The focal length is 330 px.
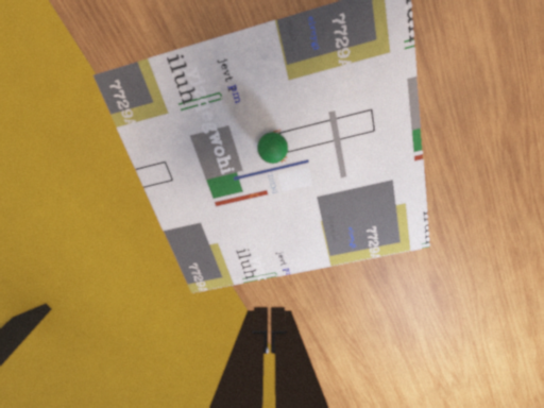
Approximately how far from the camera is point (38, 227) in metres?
1.300

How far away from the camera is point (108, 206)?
125.0cm

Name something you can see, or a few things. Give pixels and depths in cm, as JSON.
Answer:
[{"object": "ball", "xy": [272, 148], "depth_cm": 39.7}]

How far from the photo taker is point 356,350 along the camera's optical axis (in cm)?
58.6

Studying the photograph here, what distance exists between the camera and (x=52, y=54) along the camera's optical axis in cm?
103.2

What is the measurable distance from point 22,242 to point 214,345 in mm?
914

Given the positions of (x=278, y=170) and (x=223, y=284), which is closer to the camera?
(x=278, y=170)

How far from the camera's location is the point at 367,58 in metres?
0.388

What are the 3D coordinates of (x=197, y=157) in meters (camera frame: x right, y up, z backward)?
(-0.101, 0.062, -0.446)

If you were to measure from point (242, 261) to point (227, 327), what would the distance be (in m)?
1.092

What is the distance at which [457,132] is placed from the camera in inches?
16.57

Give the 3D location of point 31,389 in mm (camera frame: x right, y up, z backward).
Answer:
(-1247, -960, -1713)

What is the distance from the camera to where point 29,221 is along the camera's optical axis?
1.289m

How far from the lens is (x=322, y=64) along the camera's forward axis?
1.287 ft

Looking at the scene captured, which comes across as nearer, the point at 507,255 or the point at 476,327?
the point at 507,255

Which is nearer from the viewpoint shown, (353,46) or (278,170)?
(353,46)

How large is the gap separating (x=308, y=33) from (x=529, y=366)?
0.673 meters

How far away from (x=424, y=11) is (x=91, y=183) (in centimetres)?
119.2
